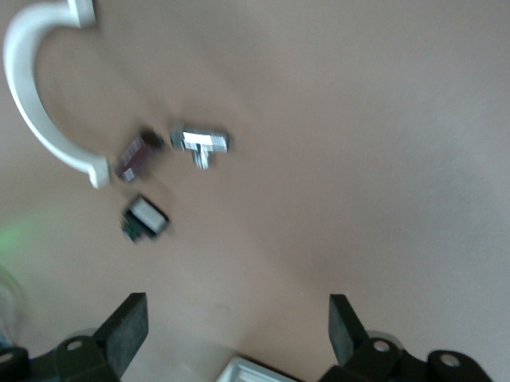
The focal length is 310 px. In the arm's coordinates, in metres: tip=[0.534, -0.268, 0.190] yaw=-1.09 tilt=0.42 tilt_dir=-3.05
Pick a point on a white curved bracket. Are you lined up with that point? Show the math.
White curved bracket: pixel (40, 103)
Going straight down, the gripper lands at: (276, 171)
Gap right in the picture ~ -0.268 m
Gap up in the picture ~ 0.069 m
Picture right, in the arm's axes = (cos(yaw), sin(yaw)) = (cos(-1.09), sin(-1.09)) = (0.462, -0.887)
Picture up, in the arm's axes = (-sin(yaw), cos(yaw)) = (0.887, 0.462)
Move = gap right * picture right + gap up * picture up = -0.268 * (0.462, -0.887) + 0.069 * (0.887, 0.462) = (-0.063, 0.270) m
Goal = tip + move = (0.534, -0.268) + (-0.063, 0.270) = (0.471, 0.002) m
Distance to move = sqrt((-0.063)**2 + 0.270**2) = 0.277 m
Lined up (within 0.02 m)? 0.277 >= 0.02, so no
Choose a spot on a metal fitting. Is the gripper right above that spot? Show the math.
Metal fitting: pixel (199, 143)
Going straight down, the gripper lands at: (276, 171)
Gap right in the picture ~ -0.077 m
Gap up in the picture ~ 0.034 m
Picture right, in the arm's axes = (cos(yaw), sin(yaw)) = (cos(-1.09), sin(-1.09)) = (0.462, -0.887)
Picture up, in the arm's axes = (-sin(yaw), cos(yaw)) = (0.887, 0.462)
Move = gap right * picture right + gap up * picture up = -0.077 * (0.462, -0.887) + 0.034 * (0.887, 0.462) = (-0.005, 0.084) m
Goal = tip + move = (0.534, -0.268) + (-0.005, 0.084) = (0.529, -0.184) m
Distance to move = sqrt((-0.005)**2 + 0.084**2) = 0.084 m
Lined up (within 0.02 m)? 0.084 >= 0.02, so no
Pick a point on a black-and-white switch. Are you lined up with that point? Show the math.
Black-and-white switch: pixel (144, 220)
Going straight down, the gripper lands at: (276, 171)
Gap right in the picture ~ -0.155 m
Gap up in the picture ~ -0.062 m
Picture right, in the arm's axes = (cos(yaw), sin(yaw)) = (cos(-1.09), sin(-1.09)) = (0.462, -0.887)
Picture up, in the arm's axes = (-sin(yaw), cos(yaw)) = (0.887, 0.462)
Move = gap right * picture right + gap up * picture up = -0.155 * (0.462, -0.887) + (-0.062) * (0.887, 0.462) = (-0.127, 0.109) m
Goal = tip + move = (0.534, -0.268) + (-0.127, 0.109) = (0.407, -0.159) m
Distance to move = sqrt((-0.127)**2 + 0.109**2) = 0.167 m
Lined up (within 0.02 m)? 0.167 >= 0.02, so no
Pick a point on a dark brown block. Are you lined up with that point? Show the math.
Dark brown block: pixel (138, 155)
Going straight down, the gripper lands at: (276, 171)
Gap right in the picture ~ -0.144 m
Gap up in the picture ~ 0.021 m
Picture right, in the arm's axes = (cos(yaw), sin(yaw)) = (cos(-1.09), sin(-1.09)) = (0.462, -0.887)
Picture up, in the arm's axes = (-sin(yaw), cos(yaw)) = (0.887, 0.462)
Move = gap right * picture right + gap up * picture up = -0.144 * (0.462, -0.887) + 0.021 * (0.887, 0.462) = (-0.048, 0.137) m
Goal = tip + move = (0.534, -0.268) + (-0.048, 0.137) = (0.486, -0.131) m
Distance to move = sqrt((-0.048)**2 + 0.137**2) = 0.145 m
Lined up (within 0.02 m)? 0.145 >= 0.02, so no
